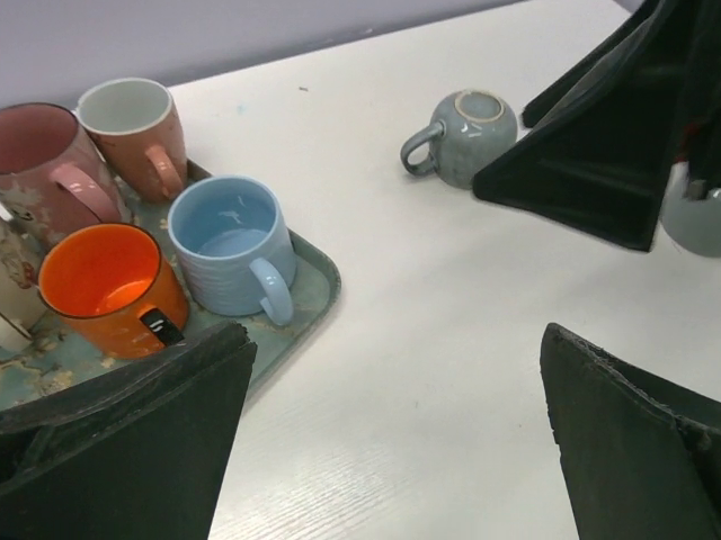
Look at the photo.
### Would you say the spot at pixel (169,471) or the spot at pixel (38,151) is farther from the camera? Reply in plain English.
Of the two, the spot at pixel (169,471) and the spot at pixel (38,151), the farther is the spot at pixel (38,151).

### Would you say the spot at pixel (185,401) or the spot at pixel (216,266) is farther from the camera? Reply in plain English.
Of the two, the spot at pixel (185,401) and the spot at pixel (216,266), the farther is the spot at pixel (216,266).

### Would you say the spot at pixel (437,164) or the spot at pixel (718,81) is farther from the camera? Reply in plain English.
Of the two, the spot at pixel (437,164) and the spot at pixel (718,81), the farther is the spot at pixel (437,164).

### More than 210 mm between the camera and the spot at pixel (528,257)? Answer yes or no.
Yes.

